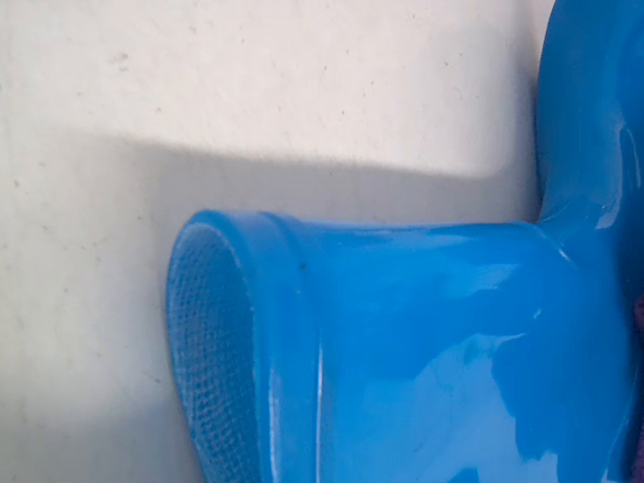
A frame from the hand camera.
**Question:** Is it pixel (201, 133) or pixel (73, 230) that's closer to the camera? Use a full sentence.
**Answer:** Looking at pixel (201, 133) and pixel (73, 230), the camera sits closer to pixel (73, 230).

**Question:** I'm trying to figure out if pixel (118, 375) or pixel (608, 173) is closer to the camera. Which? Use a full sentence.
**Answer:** Of pixel (118, 375) and pixel (608, 173), the camera is closer to pixel (118, 375).

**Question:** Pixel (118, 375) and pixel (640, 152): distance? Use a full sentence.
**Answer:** The straight-line distance between pixel (118, 375) and pixel (640, 152) is 0.239 m.

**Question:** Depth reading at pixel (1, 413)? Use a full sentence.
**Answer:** By my estimate, pixel (1, 413) is 0.079 m from the camera.

